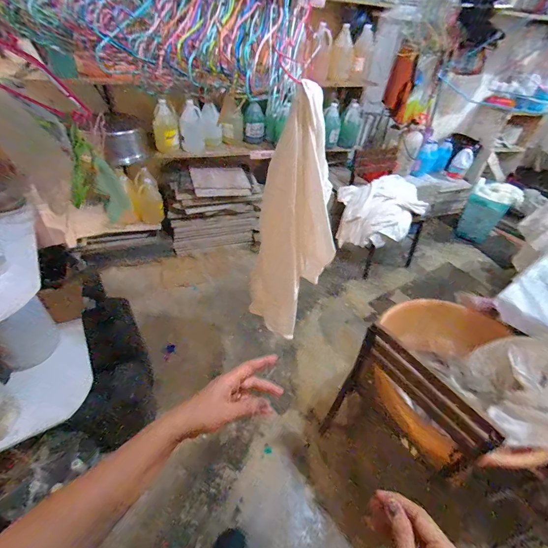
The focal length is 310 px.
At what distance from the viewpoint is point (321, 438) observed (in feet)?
4.563

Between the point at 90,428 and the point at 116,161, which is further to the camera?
the point at 116,161

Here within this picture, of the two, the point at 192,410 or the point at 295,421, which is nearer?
the point at 192,410

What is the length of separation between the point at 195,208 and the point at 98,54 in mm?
1741

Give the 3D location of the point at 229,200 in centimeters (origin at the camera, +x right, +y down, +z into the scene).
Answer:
(-32.8, -54.2, 229.1)

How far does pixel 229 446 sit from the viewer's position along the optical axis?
4.430 ft

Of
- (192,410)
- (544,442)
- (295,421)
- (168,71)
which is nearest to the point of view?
(192,410)

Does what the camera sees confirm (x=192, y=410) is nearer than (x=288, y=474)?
Yes

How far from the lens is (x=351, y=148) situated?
2341mm

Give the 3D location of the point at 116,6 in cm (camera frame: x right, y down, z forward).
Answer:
(-26.7, -45.4, 52.7)

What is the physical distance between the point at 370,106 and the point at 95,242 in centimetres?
222.3

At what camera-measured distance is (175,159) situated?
2.119 metres

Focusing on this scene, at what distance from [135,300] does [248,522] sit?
138.8 centimetres

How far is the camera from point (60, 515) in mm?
338

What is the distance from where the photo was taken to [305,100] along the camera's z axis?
604 millimetres

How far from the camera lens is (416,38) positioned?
2012mm

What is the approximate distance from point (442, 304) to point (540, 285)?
0.334 meters

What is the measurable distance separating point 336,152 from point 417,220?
805 millimetres

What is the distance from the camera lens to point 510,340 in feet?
3.658

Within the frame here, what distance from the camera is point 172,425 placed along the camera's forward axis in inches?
15.99

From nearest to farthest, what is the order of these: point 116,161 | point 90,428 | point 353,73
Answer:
point 90,428 → point 116,161 → point 353,73

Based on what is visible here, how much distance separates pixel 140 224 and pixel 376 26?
6.691 ft

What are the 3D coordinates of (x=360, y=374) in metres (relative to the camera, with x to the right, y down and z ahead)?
(0.334, 0.387, 1.203)
